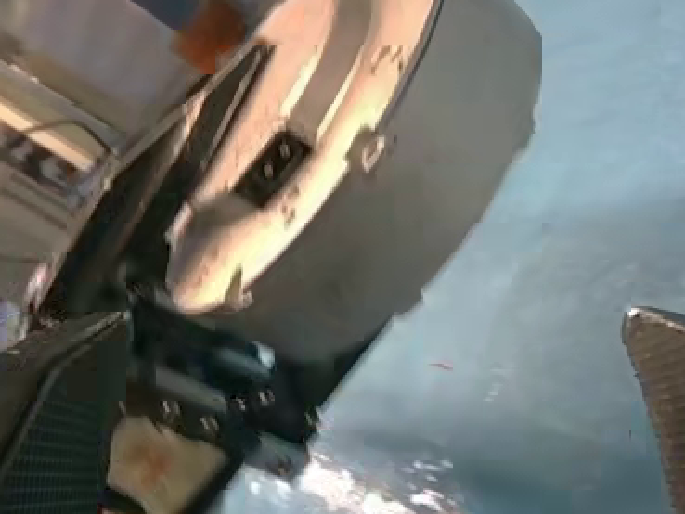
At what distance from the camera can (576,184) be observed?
0.252 metres

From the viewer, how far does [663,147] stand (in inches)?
9.01

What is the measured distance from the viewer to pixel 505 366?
0.234 m

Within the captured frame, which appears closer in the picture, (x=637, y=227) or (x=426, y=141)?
(x=426, y=141)

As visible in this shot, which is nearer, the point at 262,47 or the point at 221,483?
the point at 262,47

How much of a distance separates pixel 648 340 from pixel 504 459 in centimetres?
12.0

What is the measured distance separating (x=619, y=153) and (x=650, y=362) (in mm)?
156

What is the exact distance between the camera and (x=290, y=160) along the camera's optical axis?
4.33 inches

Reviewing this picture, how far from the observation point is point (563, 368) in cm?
21.4

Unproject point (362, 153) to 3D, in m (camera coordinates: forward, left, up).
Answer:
(0.096, -0.003, 0.014)

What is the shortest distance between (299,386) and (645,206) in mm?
116

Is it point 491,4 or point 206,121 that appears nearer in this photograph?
point 491,4

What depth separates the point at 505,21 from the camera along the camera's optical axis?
107mm

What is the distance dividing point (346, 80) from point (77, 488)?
2.63 inches

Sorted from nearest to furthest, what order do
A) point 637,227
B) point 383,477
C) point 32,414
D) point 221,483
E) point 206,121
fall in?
point 32,414
point 206,121
point 221,483
point 637,227
point 383,477

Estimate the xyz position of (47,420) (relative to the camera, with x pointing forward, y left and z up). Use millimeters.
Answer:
(73, 30, -17)

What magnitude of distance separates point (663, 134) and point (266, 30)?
143 millimetres

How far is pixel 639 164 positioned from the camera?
233 millimetres

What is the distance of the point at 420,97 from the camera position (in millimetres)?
96

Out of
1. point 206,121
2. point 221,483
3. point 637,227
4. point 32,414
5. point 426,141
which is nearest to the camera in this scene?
point 32,414

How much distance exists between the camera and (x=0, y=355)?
8.3cm

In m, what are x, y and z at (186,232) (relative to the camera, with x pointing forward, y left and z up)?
(0.140, 0.030, 0.005)

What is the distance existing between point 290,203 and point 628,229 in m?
0.148
